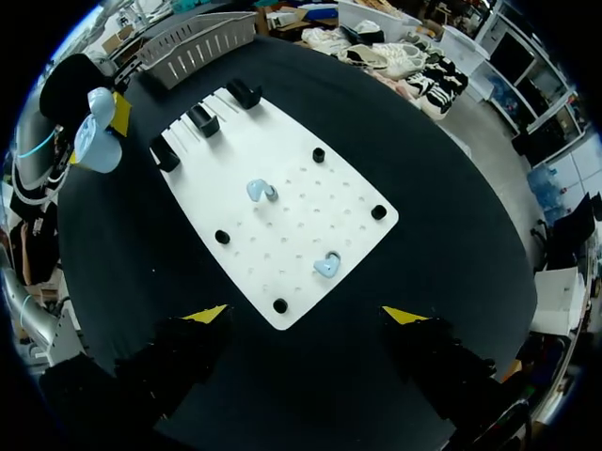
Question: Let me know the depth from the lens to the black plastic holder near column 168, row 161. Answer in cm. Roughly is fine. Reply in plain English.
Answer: Around 17 cm.

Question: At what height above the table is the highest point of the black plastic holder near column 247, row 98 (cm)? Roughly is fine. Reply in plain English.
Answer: It reaches 4 cm.

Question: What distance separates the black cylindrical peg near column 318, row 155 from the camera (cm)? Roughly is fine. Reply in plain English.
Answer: That's 18 cm.

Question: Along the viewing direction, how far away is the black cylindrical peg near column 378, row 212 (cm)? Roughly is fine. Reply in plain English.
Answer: Its depth is about 17 cm.

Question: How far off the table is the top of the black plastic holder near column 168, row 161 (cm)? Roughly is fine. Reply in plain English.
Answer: Its top is 3 cm up.

